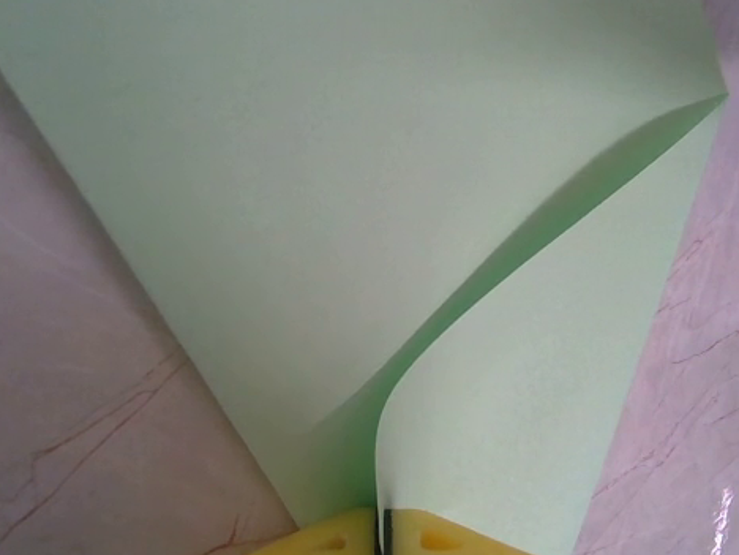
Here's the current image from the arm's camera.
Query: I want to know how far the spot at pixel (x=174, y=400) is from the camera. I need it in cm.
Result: Around 6.9 cm
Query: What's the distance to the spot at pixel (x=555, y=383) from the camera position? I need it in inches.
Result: Around 4.3 in
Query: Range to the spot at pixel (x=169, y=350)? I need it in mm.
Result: Around 67 mm
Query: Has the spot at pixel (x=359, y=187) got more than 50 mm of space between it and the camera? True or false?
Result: True
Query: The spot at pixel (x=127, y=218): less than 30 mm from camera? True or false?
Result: False
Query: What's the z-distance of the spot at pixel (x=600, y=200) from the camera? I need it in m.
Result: Around 0.104 m
